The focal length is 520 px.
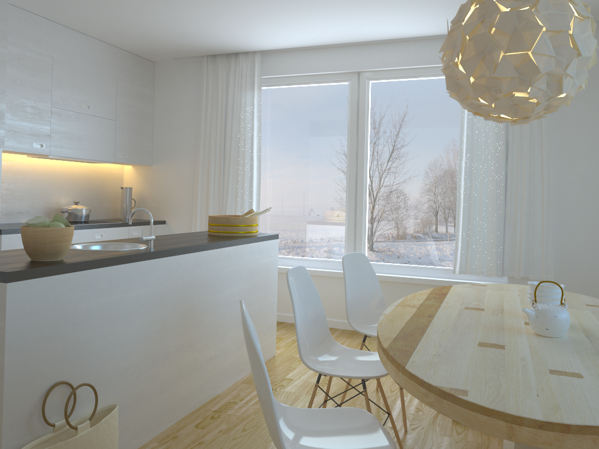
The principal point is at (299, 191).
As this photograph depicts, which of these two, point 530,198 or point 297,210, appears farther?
point 297,210

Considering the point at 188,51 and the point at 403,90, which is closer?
the point at 403,90

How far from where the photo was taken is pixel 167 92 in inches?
225

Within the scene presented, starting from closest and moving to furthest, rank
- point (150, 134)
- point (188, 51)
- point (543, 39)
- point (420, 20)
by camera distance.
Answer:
1. point (543, 39)
2. point (420, 20)
3. point (188, 51)
4. point (150, 134)

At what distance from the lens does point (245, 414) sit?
2934 millimetres

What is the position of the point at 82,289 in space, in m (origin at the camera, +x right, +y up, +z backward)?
(-0.91, -0.41, -2.16)

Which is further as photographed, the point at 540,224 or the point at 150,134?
the point at 150,134

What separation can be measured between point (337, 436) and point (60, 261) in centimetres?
130

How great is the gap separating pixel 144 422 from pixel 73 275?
3.06 feet

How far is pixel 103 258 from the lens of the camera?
2.27m

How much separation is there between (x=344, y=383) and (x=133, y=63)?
3.87 m

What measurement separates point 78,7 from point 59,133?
111 centimetres

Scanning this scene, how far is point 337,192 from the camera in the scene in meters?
5.06

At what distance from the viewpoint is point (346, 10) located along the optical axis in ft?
13.2

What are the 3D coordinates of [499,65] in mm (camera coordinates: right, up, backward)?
(794, 502, -2051)

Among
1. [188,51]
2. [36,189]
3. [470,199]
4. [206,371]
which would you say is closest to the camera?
[206,371]

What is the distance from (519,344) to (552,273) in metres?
2.64

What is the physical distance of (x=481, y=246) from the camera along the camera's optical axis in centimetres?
437

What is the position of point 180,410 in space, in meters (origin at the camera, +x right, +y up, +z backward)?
(-0.65, -1.20, -2.85)

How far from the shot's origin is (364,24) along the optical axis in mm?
4345

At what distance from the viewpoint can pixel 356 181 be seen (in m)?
5.02

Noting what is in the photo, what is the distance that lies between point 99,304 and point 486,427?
5.41 ft

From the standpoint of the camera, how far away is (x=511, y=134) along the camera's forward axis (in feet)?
14.3
